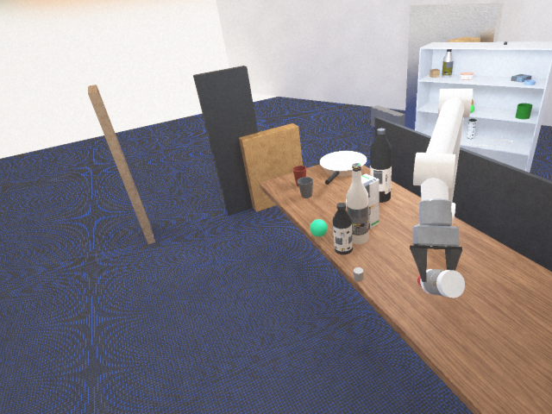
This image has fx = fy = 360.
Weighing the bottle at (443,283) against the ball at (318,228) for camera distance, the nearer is the bottle.
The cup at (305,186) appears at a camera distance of 1.61m.
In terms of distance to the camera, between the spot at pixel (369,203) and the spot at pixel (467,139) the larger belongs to the spot at pixel (467,139).
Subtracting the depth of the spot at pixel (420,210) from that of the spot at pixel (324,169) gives 1.06m.
